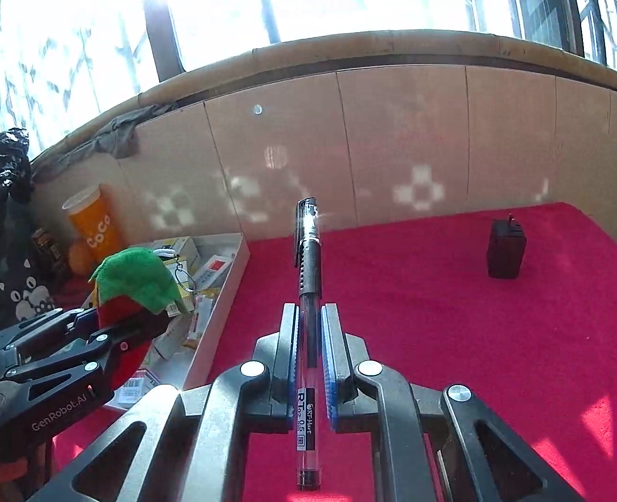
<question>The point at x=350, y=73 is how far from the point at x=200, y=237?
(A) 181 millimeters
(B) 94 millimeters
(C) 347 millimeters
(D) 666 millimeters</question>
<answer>C</answer>
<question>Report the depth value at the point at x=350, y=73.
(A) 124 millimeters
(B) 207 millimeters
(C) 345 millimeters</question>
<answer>C</answer>
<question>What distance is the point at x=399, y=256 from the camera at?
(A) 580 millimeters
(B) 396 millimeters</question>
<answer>B</answer>
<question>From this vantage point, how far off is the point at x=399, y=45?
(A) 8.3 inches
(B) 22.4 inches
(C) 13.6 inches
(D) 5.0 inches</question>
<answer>C</answer>
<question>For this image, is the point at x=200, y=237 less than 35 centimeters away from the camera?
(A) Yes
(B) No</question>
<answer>B</answer>
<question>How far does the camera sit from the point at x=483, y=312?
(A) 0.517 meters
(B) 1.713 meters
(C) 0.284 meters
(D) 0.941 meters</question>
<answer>C</answer>
